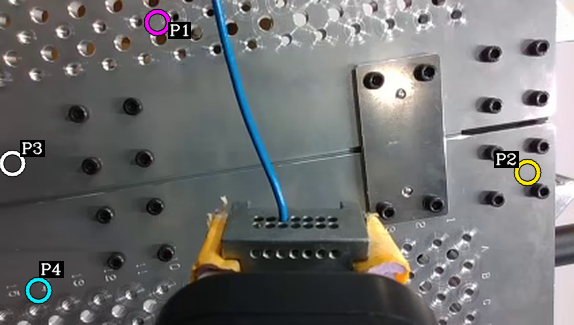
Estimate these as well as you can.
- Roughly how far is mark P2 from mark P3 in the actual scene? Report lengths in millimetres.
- 314 millimeters
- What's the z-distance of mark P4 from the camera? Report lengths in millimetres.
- 254 millimeters
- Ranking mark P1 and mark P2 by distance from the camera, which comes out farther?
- mark P2
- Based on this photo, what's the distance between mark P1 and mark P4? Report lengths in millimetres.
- 179 millimeters
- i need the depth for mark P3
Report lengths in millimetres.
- 236 millimeters
